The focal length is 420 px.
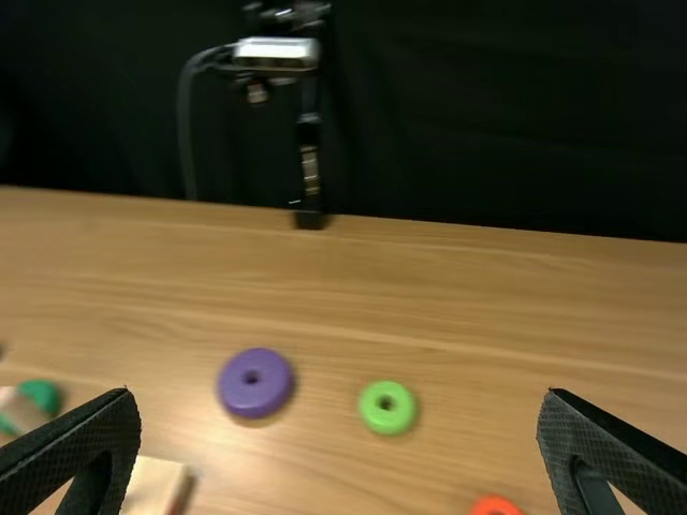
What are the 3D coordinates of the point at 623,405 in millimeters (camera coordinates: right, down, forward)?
(280, 143, 403)

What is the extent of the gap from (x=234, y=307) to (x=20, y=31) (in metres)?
0.651

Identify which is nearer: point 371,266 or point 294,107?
point 371,266

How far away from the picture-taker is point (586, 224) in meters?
0.686

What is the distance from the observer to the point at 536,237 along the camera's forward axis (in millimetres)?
599

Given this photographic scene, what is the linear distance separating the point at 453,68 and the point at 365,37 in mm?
138

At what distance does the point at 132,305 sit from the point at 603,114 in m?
0.696

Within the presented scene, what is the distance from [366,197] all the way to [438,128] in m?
0.187

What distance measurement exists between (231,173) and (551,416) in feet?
2.596

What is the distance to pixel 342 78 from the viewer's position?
2.170 ft

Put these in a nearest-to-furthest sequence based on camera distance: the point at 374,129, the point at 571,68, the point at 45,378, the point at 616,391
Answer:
the point at 616,391 → the point at 45,378 → the point at 571,68 → the point at 374,129

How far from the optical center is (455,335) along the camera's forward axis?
47.7 cm

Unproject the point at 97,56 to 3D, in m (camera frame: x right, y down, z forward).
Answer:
(-0.412, -0.350, 0.709)

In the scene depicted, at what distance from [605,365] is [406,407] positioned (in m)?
0.226

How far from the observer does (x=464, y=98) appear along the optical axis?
24.58 inches

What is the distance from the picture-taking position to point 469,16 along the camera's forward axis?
0.558 metres

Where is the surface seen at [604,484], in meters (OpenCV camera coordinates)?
(0.052, 0.044, 0.080)

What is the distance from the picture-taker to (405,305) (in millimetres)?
515

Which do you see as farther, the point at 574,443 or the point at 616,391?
the point at 616,391

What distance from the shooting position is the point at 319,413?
41.4cm

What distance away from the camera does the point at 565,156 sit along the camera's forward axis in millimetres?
630

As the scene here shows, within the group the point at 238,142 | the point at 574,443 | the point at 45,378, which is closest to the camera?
the point at 574,443
